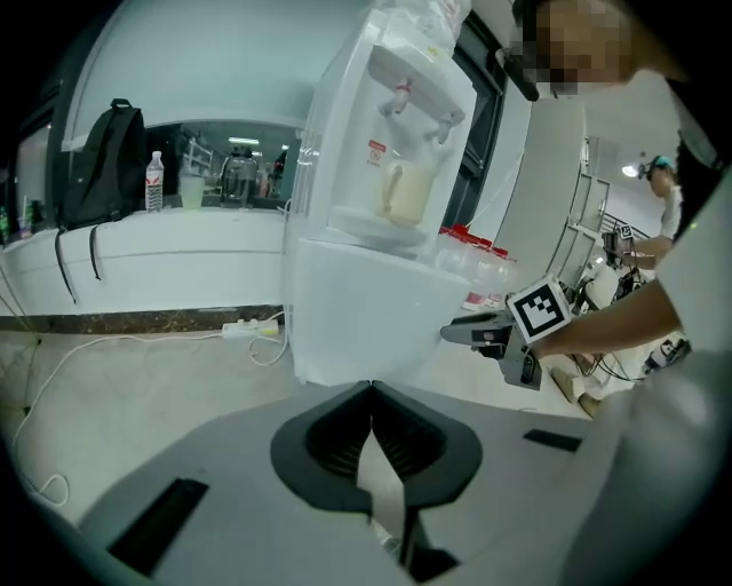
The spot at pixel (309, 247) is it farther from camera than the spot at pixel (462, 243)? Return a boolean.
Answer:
False
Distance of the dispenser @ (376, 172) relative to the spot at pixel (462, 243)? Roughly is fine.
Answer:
463 millimeters
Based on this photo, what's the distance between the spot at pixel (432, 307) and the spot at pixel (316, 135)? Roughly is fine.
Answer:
355 millimeters
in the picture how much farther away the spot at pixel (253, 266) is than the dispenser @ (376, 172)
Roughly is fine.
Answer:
197 millimeters
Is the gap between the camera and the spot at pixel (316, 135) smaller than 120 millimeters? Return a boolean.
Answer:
False
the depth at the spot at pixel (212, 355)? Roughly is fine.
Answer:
407 millimeters
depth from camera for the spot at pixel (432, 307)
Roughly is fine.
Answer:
285 millimeters
